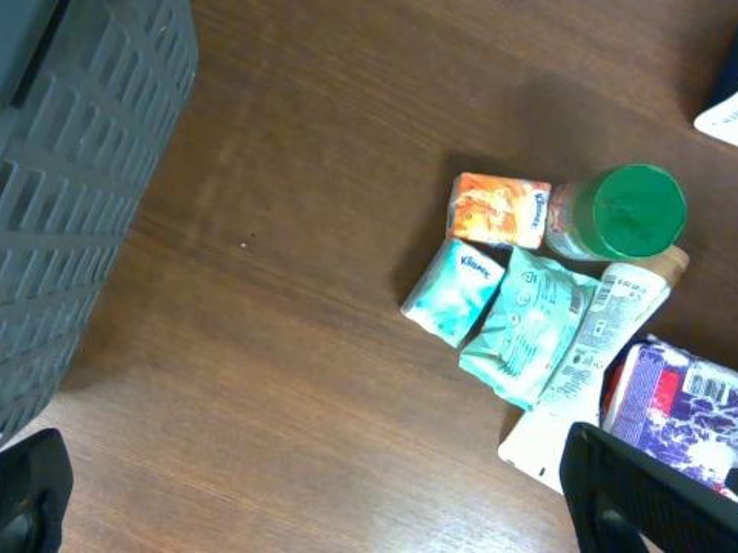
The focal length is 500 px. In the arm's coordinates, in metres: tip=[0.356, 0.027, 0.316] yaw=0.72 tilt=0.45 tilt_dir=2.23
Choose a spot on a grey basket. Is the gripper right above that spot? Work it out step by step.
Grey basket: pixel (19, 209)
Going straight down, the gripper lands at: (306, 313)
Gap right in the image ≈ -0.122 m
Gap up in the image ≈ 0.060 m
Image right, in the arm's axes = (cos(yaw), sin(yaw)) = (cos(0.72), sin(0.72)) = (0.752, 0.659)
Image up, in the arm's axes = (-sin(yaw), cos(yaw)) = (-0.659, 0.752)
Move = gap right × image right + gap up × image up = -0.122 × (0.752, 0.659) + 0.060 × (-0.659, 0.752) = (-0.131, -0.035) m
Goal = tip + move = (0.356, 0.027) + (-0.131, -0.035) = (0.225, -0.008) m
Length of the move = √((-0.131)² + (-0.035)²) = 0.136 m
Lined up (within 0.02 m)? 0.136 ≥ 0.02, so no
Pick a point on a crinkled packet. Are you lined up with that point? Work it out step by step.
Crinkled packet: pixel (518, 347)
Going straight down, the gripper lands at: (306, 313)
Gap right in the image ≈ 0.162 m
Gap up in the image ≈ -0.021 m
Image right, in the arm's axes = (cos(yaw), sin(yaw)) = (cos(0.72), sin(0.72)) = (0.752, 0.659)
Image up, in the arm's axes = (-sin(yaw), cos(yaw)) = (-0.659, 0.752)
Move = gap right × image right + gap up × image up = 0.162 × (0.752, 0.659) + (-0.021) × (-0.659, 0.752) = (0.136, 0.091) m
Goal = tip + move = (0.356, 0.027) + (0.136, 0.091) = (0.492, 0.118) m
Length of the move = √(0.136² + 0.091²) = 0.164 m
Lined up (within 0.02 m)? 0.164 ≥ 0.02, so no
